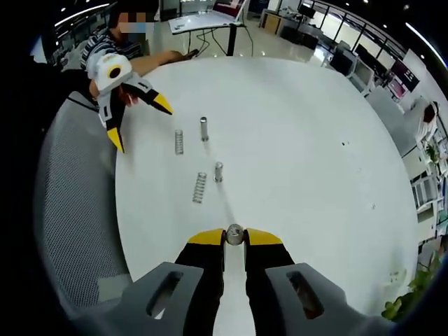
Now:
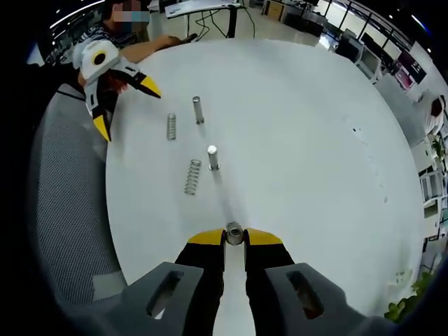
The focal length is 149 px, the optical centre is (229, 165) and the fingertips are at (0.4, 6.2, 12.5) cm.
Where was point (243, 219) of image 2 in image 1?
[243, 223]
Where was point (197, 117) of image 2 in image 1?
[202, 135]
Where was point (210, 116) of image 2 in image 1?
[214, 133]
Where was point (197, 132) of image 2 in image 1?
[202, 148]
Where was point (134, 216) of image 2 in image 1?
[144, 222]
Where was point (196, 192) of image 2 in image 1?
[202, 201]
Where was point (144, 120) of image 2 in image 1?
[153, 133]
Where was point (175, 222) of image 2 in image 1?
[183, 227]
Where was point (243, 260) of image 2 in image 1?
[243, 260]
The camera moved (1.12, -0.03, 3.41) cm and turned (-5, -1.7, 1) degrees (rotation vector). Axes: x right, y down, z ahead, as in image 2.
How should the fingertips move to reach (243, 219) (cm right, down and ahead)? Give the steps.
In image 1: (243, 223)
Lens distortion: too large to triangulate
Estimated depth ≈ 20.2 cm
Right of the camera ≈ 1.9 cm
Down from the camera ≈ 7.7 cm
From the fingertips = (right, down, depth) - fingertips = (1.9, 7.7, 20.2) - (0.4, 6.2, 12.5) = (1.5, 1.5, 7.7) cm
Between the fingers? no
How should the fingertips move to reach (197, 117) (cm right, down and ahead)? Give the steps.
In image 1: (202, 135)
Lens distortion: small
Corrected for the turn = (202, 135) rotated by (5, 1.7, -1) degrees = (205, 122)
Parallax in x = 205 - 197 = 8 px, too small to triangulate
Estimated depth ≈ 24.1 cm
Right of the camera ≈ -5.6 cm
Down from the camera ≈ -8.2 cm
From the fingertips = (right, down, depth) - fingertips = (-5.6, -8.2, 24.1) - (0.4, 6.2, 12.5) = (-6.0, -14.4, 11.6) cm
Between the fingers? no
